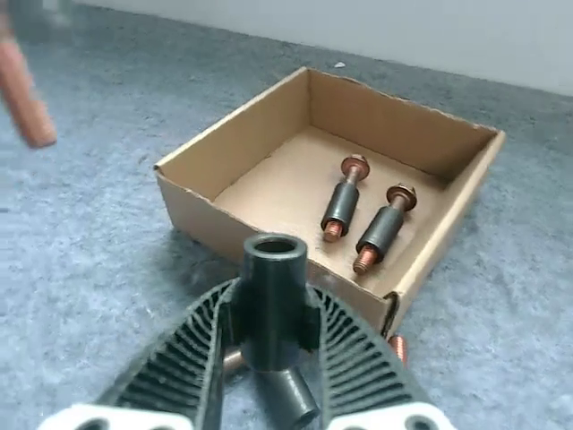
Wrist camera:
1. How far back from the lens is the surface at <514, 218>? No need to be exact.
11 inches
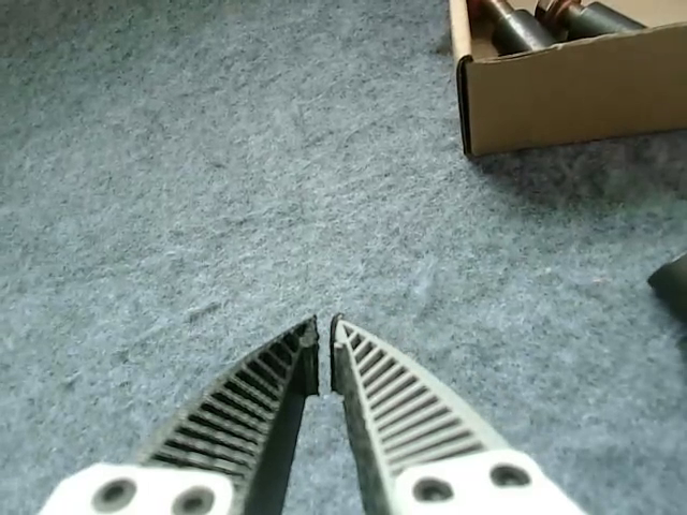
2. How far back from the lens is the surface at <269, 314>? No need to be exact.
8 inches
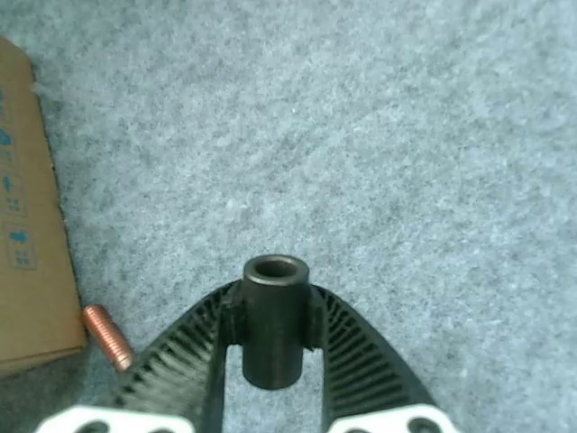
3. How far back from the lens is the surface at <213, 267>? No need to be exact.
7 inches
